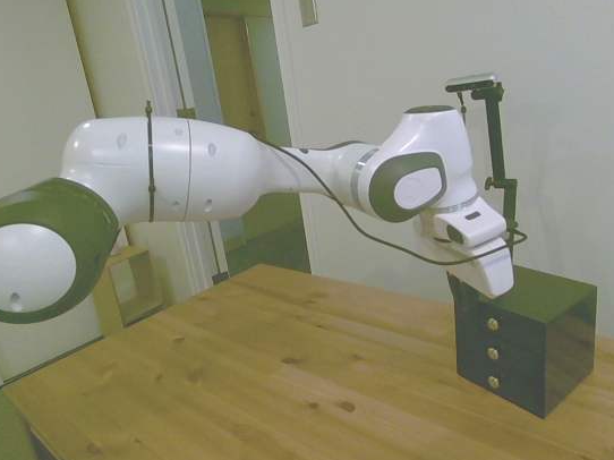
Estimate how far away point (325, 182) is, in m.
0.633
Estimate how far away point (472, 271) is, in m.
0.611
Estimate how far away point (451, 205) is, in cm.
59.7
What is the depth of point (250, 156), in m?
0.458
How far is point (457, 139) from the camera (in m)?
0.572
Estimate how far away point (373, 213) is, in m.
0.561
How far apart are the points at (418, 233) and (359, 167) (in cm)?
21.5
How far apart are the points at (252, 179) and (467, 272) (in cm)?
34.0
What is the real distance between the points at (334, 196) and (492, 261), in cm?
22.8
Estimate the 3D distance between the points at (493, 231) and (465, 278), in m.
0.098
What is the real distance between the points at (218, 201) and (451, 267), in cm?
37.9
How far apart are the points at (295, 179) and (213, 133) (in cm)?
17.9
